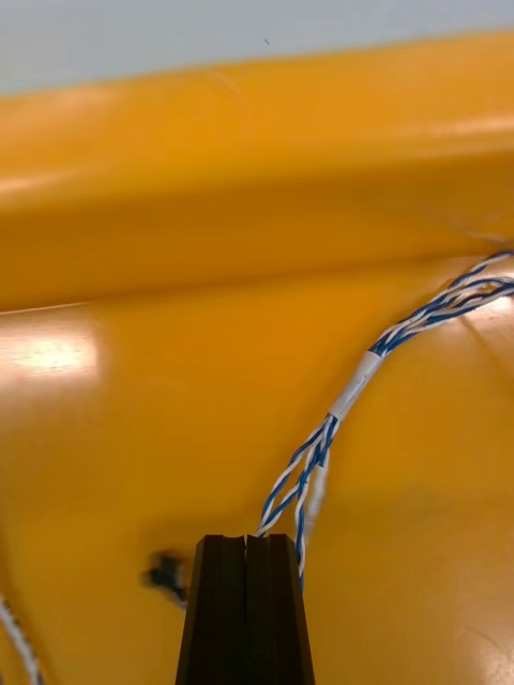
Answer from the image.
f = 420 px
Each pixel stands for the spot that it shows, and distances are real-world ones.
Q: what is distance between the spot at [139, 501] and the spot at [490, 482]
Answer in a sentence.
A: The spot at [139, 501] and the spot at [490, 482] sit about 3.9 in from each other.
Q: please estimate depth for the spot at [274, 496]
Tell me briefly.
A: The depth of the spot at [274, 496] is 4.7 in.
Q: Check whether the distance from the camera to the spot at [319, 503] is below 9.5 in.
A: yes
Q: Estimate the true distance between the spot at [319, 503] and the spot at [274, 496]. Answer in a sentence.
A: The distance separating the spot at [319, 503] and the spot at [274, 496] is roughly 0.5 in.
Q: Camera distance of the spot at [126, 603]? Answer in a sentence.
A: In camera coordinates, the spot at [126, 603] has a depth of 4.7 in.
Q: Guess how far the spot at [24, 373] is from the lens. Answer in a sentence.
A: The distance between the camera and the spot at [24, 373] comes out to 4.7 in.
